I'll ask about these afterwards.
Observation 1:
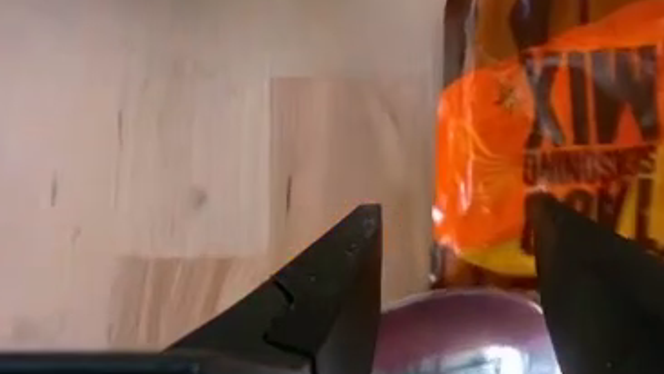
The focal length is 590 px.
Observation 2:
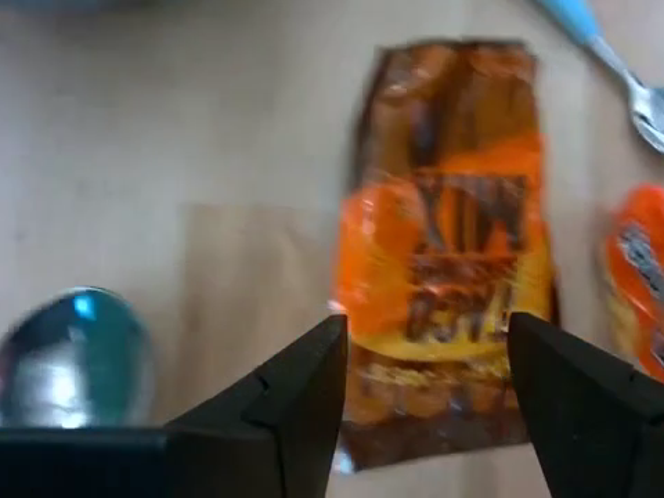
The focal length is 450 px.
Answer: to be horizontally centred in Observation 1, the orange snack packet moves left.
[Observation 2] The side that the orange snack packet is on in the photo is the right.
